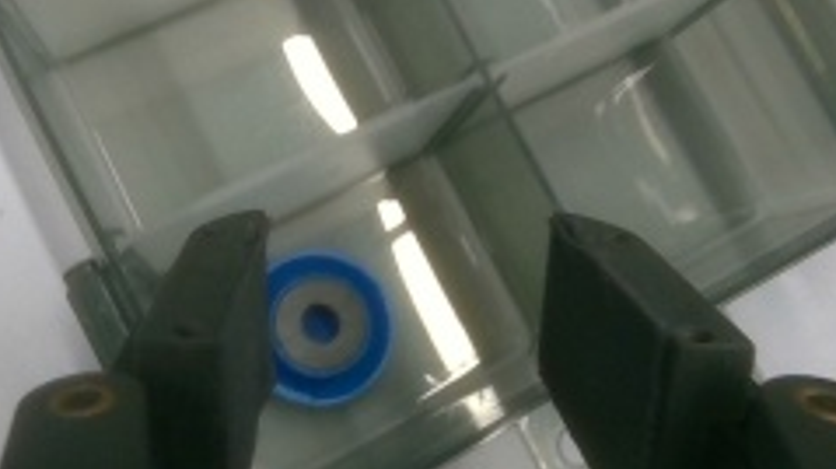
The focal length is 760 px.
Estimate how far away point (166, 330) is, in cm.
7.2
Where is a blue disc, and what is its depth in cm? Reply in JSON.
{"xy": [327, 299], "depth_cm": 14.4}
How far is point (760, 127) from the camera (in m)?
0.170
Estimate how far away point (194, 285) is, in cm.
8.1
